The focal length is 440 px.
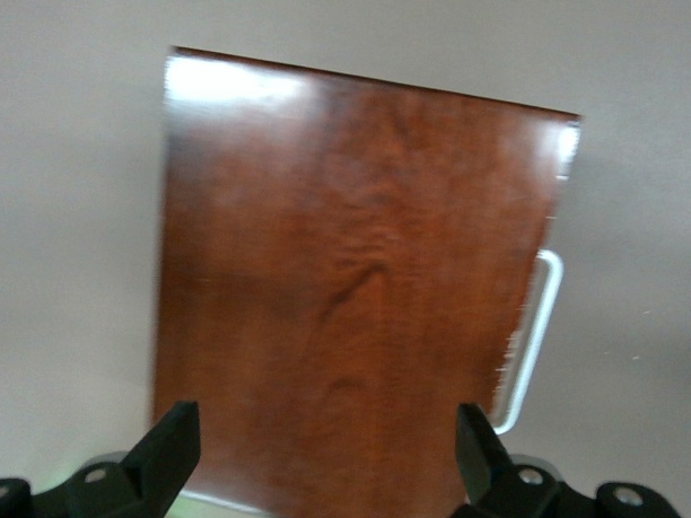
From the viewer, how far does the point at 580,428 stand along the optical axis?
521 mm

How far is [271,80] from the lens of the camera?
0.28m

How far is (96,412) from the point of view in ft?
2.06

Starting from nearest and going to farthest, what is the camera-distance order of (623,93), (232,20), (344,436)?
(344,436)
(623,93)
(232,20)

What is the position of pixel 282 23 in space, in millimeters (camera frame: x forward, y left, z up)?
(468, 67, 253)

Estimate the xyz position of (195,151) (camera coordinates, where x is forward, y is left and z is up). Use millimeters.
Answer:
(294, 100, 72)

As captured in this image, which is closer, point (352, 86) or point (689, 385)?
point (352, 86)

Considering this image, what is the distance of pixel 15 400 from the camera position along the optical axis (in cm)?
64.3

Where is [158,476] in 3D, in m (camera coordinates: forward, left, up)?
(0.121, 0.052, -0.060)

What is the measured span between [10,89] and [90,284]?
252mm

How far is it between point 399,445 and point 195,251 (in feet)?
0.67

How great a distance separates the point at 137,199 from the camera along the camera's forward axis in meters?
0.54

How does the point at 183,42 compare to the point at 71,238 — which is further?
the point at 71,238

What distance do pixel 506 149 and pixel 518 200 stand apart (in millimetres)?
32

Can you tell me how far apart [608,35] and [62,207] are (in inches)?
25.64

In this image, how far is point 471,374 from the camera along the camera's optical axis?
30.0 cm

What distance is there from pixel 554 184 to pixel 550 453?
16.29 inches

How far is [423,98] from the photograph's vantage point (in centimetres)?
26.6

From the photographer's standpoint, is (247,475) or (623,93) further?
(623,93)

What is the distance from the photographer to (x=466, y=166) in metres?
0.27

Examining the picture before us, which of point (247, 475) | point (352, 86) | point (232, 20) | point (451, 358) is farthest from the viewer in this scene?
point (232, 20)

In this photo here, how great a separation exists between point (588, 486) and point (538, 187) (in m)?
0.47

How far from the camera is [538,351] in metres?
0.51
